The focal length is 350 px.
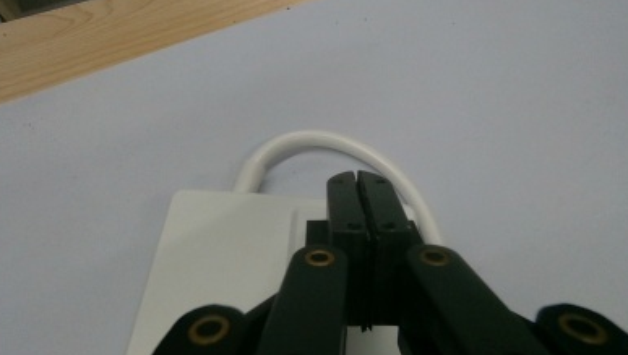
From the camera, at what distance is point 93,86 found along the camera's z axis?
7.05 inches

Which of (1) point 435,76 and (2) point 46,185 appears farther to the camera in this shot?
(1) point 435,76

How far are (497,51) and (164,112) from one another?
0.185 meters

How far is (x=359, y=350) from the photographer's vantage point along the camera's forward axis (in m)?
0.087

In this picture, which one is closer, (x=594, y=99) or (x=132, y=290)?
(x=132, y=290)

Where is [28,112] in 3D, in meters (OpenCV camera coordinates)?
(-0.137, -0.031, 0.170)

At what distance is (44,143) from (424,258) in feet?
0.571

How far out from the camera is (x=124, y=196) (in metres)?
0.149

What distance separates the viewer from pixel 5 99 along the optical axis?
0.654 feet

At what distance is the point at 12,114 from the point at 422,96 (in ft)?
0.659

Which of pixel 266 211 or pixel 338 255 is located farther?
pixel 266 211

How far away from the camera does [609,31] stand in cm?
21.2

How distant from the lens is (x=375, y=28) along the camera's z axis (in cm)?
20.7

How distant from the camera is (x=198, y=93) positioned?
0.179 m

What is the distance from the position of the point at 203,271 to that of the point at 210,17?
0.635ft

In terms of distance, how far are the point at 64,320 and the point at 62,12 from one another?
210mm

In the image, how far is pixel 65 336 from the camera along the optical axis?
123 millimetres

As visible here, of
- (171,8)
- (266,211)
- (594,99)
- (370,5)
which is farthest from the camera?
(171,8)

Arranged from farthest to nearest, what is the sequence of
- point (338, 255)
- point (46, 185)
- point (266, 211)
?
1. point (46, 185)
2. point (266, 211)
3. point (338, 255)

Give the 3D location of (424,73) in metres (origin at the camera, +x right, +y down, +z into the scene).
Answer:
(0.060, -0.056, 0.190)

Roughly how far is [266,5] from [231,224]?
0.190 m

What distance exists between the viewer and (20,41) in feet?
0.727

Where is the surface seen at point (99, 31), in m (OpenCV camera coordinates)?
(-0.138, -0.094, 0.228)
